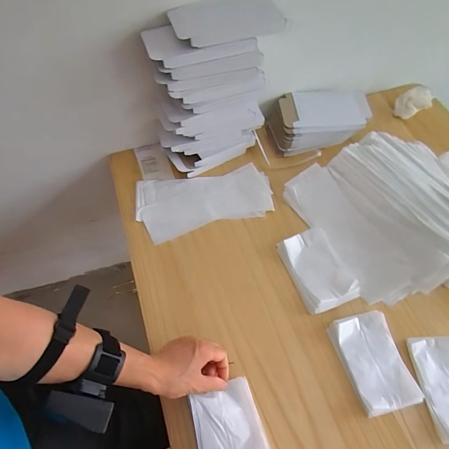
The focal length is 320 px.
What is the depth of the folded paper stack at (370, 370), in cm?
47.5
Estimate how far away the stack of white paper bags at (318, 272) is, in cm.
54.5
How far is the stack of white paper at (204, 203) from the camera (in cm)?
62.1
